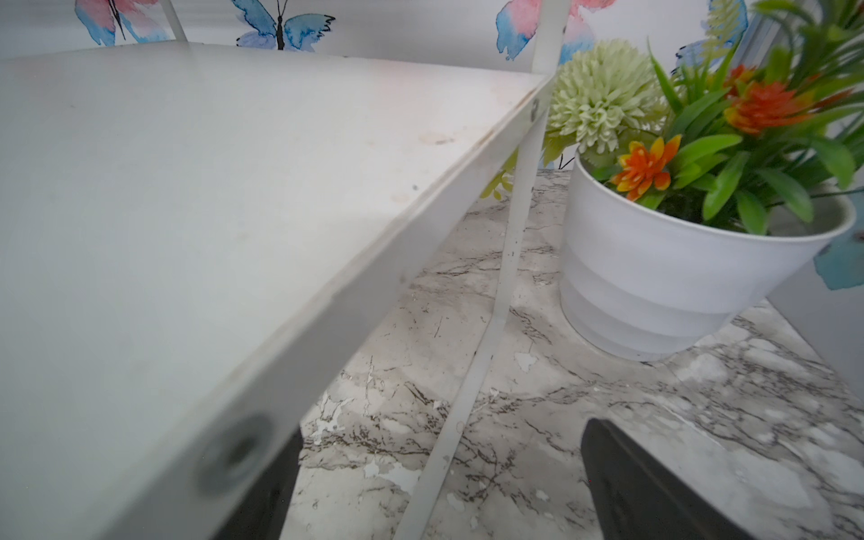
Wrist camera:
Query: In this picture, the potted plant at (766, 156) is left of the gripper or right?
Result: right
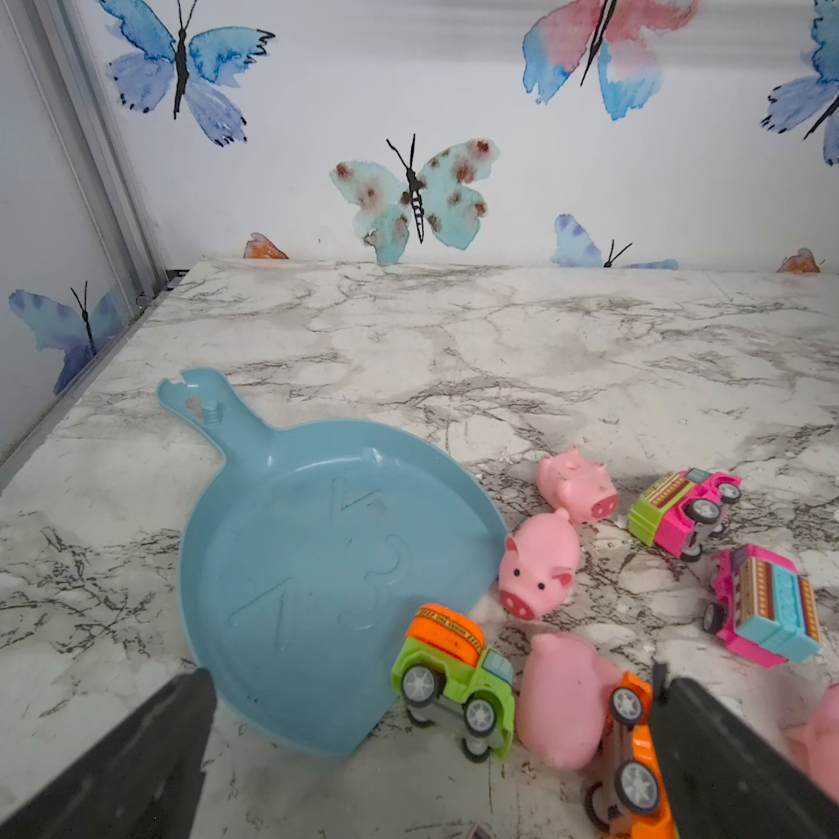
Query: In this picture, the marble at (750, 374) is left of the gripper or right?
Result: right
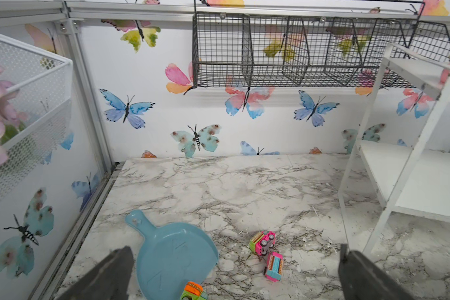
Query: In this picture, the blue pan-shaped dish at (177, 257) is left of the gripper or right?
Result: left
